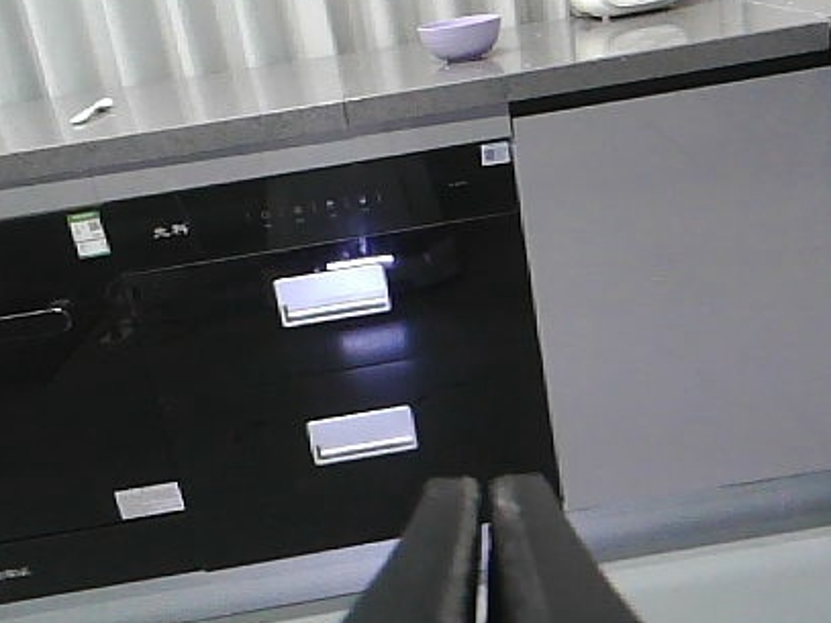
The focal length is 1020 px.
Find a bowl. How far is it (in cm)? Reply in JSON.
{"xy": [460, 37], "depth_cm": 156.4}
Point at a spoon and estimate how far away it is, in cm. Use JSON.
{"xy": [90, 109], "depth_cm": 166.5}
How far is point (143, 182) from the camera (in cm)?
144.4
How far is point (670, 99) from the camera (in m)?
1.444
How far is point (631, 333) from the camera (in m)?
1.578
